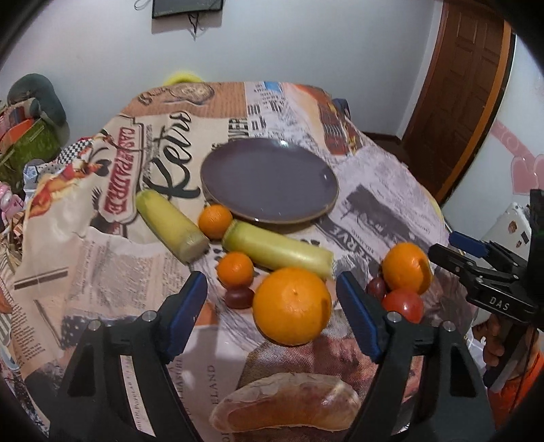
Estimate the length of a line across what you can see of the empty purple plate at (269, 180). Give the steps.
Actual span ≈ 19.0 cm
Edges: (202, 162), (336, 201)
Span in the image = √((336 - 202)² + (201 - 162)²) = 140 px
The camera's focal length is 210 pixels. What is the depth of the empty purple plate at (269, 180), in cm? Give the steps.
Depth = focal length · actual span / span in the image = 210 · 19.0 / 140 = 28.5 cm
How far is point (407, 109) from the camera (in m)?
1.632
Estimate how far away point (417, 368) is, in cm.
12.3
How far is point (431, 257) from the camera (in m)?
0.156
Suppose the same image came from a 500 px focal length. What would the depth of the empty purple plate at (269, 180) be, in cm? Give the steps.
Depth = focal length · actual span / span in the image = 500 · 19.0 / 140 = 67.9 cm
